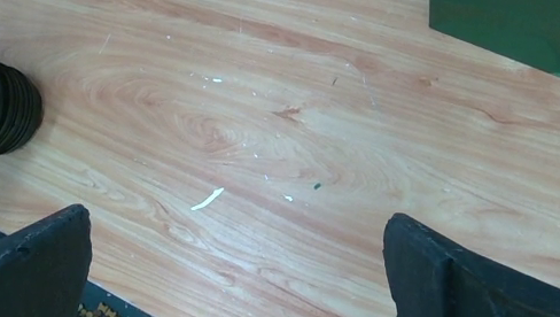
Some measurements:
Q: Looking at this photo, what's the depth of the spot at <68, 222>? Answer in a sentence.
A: The range from the camera to the spot at <68, 222> is 0.128 m.
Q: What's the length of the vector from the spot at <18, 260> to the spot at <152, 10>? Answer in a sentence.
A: Measured point to point, the spot at <18, 260> and the spot at <152, 10> are 0.411 m apart.
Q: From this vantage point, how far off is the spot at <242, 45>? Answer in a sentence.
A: From the look of it, the spot at <242, 45> is 0.439 m from the camera.
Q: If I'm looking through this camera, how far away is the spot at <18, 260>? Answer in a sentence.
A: The z-distance from the camera to the spot at <18, 260> is 0.102 m.
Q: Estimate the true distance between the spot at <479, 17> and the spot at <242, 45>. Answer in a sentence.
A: The real-world distance between the spot at <479, 17> and the spot at <242, 45> is approximately 0.195 m.
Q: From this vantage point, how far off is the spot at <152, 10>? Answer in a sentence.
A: The range from the camera to the spot at <152, 10> is 0.472 m.
